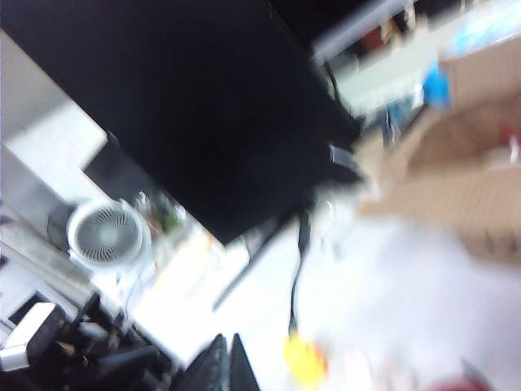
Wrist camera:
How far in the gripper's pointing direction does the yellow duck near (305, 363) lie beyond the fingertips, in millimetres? The yellow duck near (305, 363): 173 mm.
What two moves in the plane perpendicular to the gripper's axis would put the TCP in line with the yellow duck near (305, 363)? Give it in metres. Go 0.047 m right and 0.265 m down.
